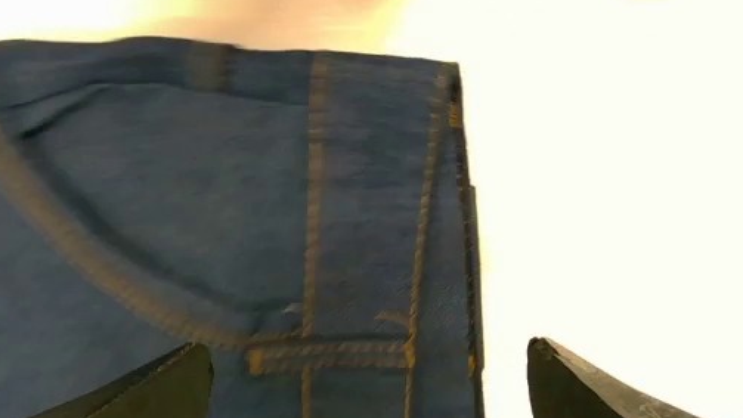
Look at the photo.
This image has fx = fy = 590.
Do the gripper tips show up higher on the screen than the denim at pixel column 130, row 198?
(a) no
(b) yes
a
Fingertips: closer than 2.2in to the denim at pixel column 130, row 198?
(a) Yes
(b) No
b
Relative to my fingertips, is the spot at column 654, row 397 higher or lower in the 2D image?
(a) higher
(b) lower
b
